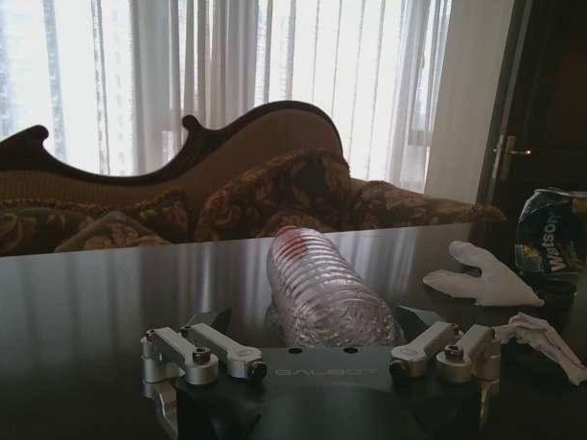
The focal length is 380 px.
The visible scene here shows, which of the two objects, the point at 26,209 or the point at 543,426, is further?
the point at 26,209

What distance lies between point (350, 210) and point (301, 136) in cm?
43.0

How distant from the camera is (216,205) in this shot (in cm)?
145.6

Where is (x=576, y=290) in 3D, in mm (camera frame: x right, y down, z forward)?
(292, 73, 384)

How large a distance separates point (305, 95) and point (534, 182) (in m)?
1.46

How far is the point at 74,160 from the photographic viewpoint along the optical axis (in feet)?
6.30

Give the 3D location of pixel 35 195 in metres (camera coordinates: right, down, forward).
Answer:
(-0.908, -0.087, 1.324)

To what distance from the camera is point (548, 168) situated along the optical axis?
2.11m

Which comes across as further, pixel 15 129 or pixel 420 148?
pixel 420 148

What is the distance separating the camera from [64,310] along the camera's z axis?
0.28m

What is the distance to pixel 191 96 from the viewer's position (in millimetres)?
2151

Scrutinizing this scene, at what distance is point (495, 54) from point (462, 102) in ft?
0.96

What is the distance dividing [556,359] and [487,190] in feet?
6.86

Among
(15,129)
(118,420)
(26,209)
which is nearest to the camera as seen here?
(118,420)

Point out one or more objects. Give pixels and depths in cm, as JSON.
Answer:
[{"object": "tissue", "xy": [483, 278], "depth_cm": 35.2}]

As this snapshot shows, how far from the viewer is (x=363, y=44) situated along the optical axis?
260.8 cm

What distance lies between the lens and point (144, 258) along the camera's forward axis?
0.40 m

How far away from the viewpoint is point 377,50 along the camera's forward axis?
2665 mm
